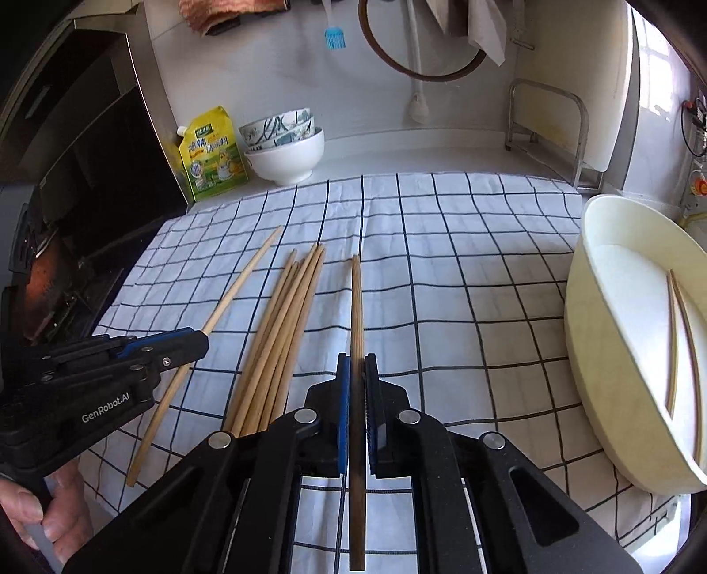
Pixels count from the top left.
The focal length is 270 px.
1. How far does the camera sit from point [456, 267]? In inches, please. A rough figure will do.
Roughly 9 in
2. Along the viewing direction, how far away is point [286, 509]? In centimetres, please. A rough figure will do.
Roughly 5 cm
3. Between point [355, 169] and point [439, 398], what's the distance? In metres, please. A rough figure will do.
Roughly 0.39 m
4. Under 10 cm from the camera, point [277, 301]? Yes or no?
No
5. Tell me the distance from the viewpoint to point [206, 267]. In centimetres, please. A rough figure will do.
Roughly 29 cm
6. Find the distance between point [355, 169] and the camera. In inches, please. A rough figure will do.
Roughly 16 in
